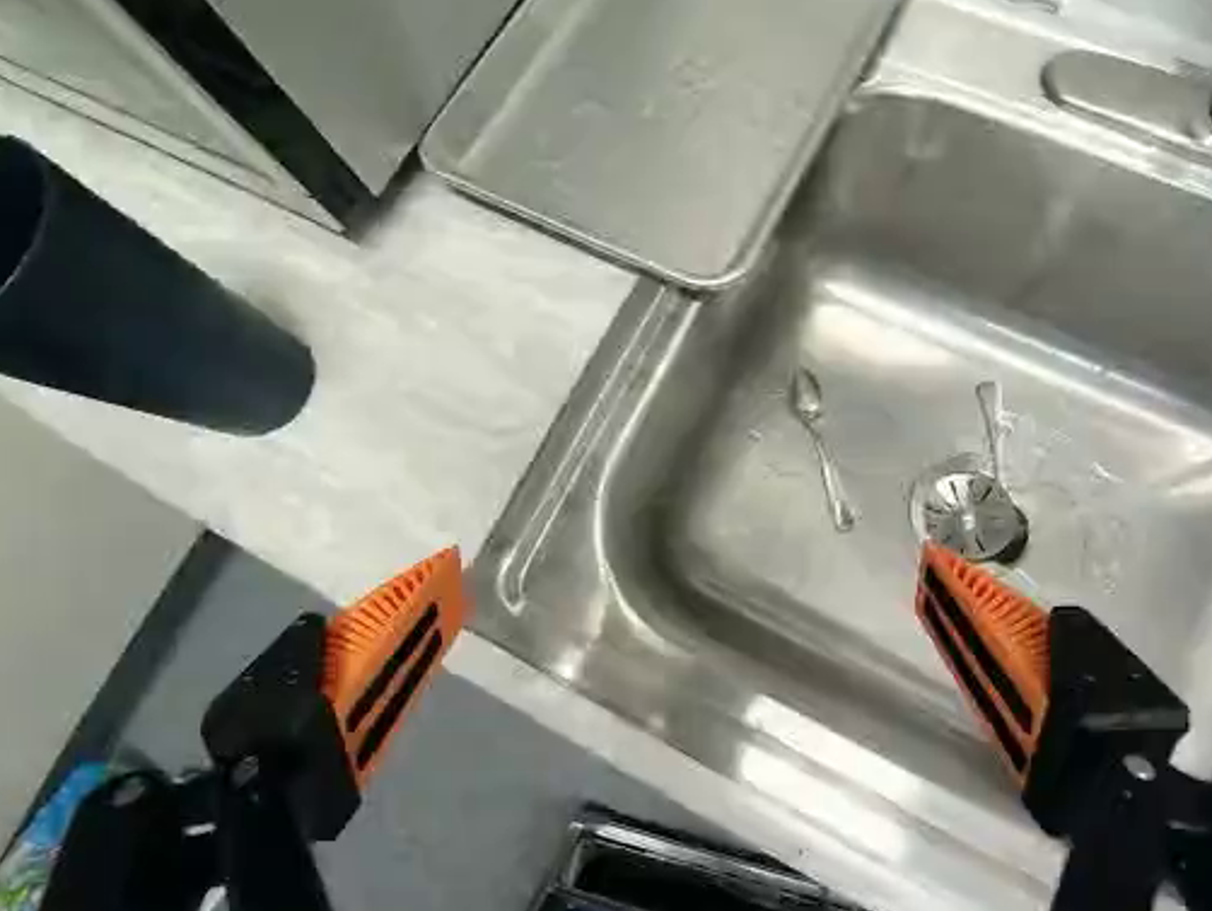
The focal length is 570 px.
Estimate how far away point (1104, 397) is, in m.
0.51
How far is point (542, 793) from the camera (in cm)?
105.2
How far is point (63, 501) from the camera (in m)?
0.90
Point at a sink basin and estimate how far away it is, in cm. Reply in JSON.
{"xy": [1155, 325], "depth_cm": 45.1}
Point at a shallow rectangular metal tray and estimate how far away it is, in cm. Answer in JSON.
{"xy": [645, 112], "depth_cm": 39.1}
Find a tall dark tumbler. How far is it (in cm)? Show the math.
Position in the image: (119, 329)
Opposite edges: (73, 393), (121, 216)
Apparent size = sqrt((121 - 73)^2 + (393 - 216)^2) = 183 px
True size ≈ 7.7 cm
Depth = focal length * true size / apparent size = 570 * 7.7 / 183 = 24.0 cm
